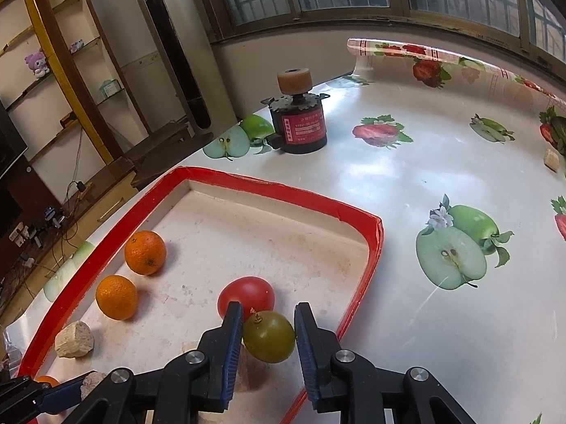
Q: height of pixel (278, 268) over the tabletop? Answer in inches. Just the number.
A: 0.0
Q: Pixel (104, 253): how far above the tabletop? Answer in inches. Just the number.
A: 1.0
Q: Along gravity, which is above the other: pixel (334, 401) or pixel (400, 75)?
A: pixel (334, 401)
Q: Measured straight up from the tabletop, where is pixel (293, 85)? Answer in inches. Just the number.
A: 3.0
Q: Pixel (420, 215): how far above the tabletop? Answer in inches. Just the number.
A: 0.0
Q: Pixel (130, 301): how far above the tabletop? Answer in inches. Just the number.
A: 0.8
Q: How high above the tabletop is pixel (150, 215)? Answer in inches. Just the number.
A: 0.7
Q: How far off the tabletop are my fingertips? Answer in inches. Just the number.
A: 1.0
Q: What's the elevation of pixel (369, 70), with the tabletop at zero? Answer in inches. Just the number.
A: 0.9
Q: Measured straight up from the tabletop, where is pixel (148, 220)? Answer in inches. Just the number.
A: 0.6
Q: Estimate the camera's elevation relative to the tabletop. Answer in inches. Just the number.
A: 5.7
